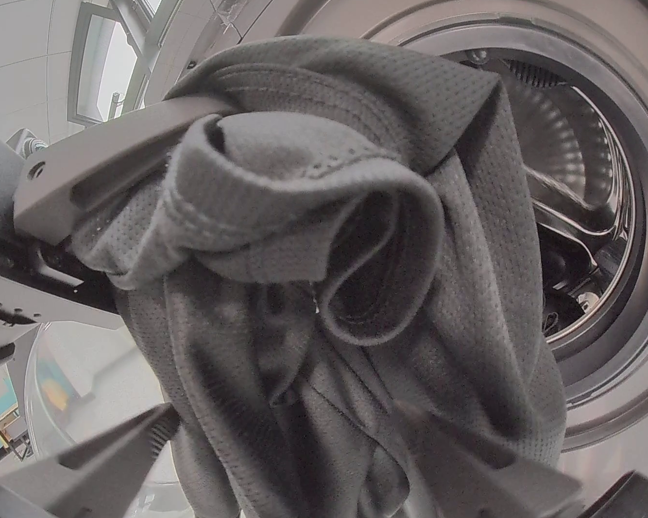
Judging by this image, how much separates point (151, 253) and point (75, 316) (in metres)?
0.062

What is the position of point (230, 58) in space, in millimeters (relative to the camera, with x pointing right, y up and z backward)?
(-21, 50, -50)

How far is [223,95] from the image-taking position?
0.191 ft

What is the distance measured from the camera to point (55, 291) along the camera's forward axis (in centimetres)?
5.0

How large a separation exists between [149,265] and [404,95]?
6.6cm

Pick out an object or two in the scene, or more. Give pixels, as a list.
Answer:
- hanging cloth (338,292)

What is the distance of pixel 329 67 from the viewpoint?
47 millimetres

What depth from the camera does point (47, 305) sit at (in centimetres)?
5.0

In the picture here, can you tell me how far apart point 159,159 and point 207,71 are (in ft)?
0.089

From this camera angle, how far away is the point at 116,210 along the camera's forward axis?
5.1 centimetres

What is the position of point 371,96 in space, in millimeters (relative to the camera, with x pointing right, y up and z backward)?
(11, 34, -49)

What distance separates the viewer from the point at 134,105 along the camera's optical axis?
147.0 cm

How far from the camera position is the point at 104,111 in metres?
1.741

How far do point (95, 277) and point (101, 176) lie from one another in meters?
0.044

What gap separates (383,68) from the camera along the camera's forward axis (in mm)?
49
